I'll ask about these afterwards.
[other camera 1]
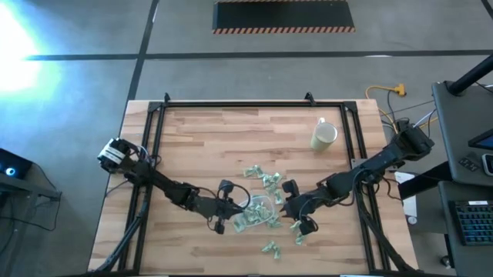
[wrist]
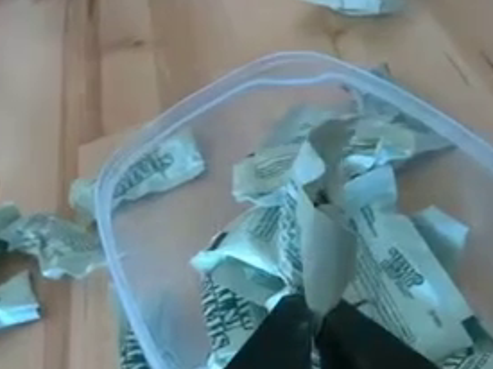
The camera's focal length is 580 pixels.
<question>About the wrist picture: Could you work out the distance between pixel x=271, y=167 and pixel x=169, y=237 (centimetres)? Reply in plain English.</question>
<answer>Measured point to point, pixel x=271, y=167 and pixel x=169, y=237 are 6.5 centimeters apart.</answer>
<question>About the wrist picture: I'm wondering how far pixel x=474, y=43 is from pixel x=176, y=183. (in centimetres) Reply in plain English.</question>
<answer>distance from pixel x=176, y=183 to pixel x=474, y=43 is roughly 13.6 centimeters</answer>
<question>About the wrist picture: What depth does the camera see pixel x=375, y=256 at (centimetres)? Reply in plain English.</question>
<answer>The range from the camera to pixel x=375, y=256 is 16.6 centimeters.</answer>
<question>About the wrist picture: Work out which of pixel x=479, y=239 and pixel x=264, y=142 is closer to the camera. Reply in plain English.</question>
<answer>Of pixel x=479, y=239 and pixel x=264, y=142, the lower depth value goes to pixel x=479, y=239.</answer>
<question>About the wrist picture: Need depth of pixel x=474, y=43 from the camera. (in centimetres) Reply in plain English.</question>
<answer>Relative to the camera, pixel x=474, y=43 sits at a depth of 24.1 centimeters.</answer>
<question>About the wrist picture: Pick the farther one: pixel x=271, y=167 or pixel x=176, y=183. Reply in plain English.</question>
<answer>Out of pixel x=271, y=167 and pixel x=176, y=183, the one further from the camera is pixel x=176, y=183.</answer>
